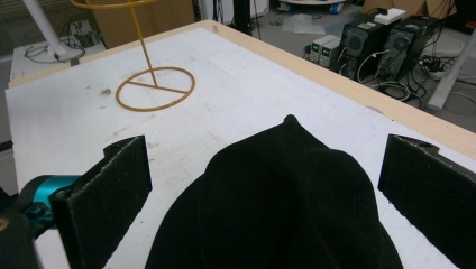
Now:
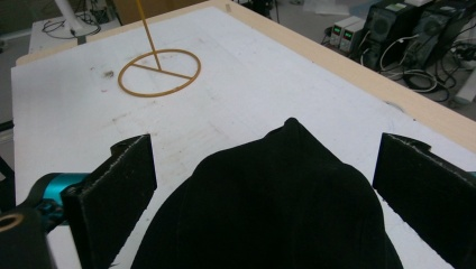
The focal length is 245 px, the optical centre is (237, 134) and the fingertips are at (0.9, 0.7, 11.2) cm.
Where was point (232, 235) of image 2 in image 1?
[252, 210]
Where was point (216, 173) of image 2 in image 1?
[229, 162]
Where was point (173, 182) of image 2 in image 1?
[179, 186]
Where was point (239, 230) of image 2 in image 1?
[257, 204]
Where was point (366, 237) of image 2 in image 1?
[361, 208]
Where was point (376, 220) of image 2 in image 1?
[368, 195]
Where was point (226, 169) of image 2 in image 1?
[239, 158]
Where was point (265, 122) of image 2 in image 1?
[260, 129]
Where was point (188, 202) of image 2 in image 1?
[205, 190]
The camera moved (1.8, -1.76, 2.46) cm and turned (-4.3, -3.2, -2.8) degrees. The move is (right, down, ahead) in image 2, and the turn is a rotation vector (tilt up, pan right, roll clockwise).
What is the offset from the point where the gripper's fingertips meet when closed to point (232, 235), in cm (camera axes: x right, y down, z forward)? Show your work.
Match in image 1: (252, 210)
Lens distortion: small
Without the rotation = (252, 210) rotated by (4.3, 3.2, 2.8) degrees = (262, 192)
Shift in y = 192 - 235 = -43 px
Pixels from centre = 192 - 134 = 58 px
Depth = (focal length * move down - pixels from centre * move ahead) / shift = (245 * (-1.76) - 58 * 2.46) / (-43) = (-431.2 - 142.68) / (-43) = -573.88 / (-43) = 13.3 cm
Right of the camera = (x - centre x) * depth / focal length = (232 - 237) * 13.3 / 245 = -0.3 cm
Down from the camera = (y - centre y) * depth / focal length = (235 - 134) * 13.3 / 245 = 5.5 cm
From the fingertips = (right, down, depth) - fingertips = (-0.3, 5.5, 13.3) - (0.9, 0.7, 11.2) = (-1.2, 4.8, 2.1) cm
Is that point where the fingertips would close? no
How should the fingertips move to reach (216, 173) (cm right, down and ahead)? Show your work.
Match in image 1: (229, 162)
Lens distortion: small
Without the rotation = (229, 162) rotated by (4.3, 3.2, 2.8) degrees = (242, 143)
Shift in y = 143 - 173 = -30 px
Pixels from centre = 143 - 134 = 9 px
Depth = (focal length * move down - pixels from centre * move ahead) / shift = (245 * (-1.76) - 9 * 2.46) / (-30) = (-431.2 - 22.14) / (-30) = -453.34 / (-30) = 15.1 cm
Right of the camera = (x - centre x) * depth / focal length = (216 - 237) * 15.1 / 245 = -1.3 cm
Down from the camera = (y - centre y) * depth / focal length = (173 - 134) * 15.1 / 245 = 2.4 cm
From the fingertips = (right, down, depth) - fingertips = (-1.3, 2.4, 15.1) - (0.9, 0.7, 11.2) = (-2.2, 1.7, 3.9) cm
Is that point where the fingertips would close? no
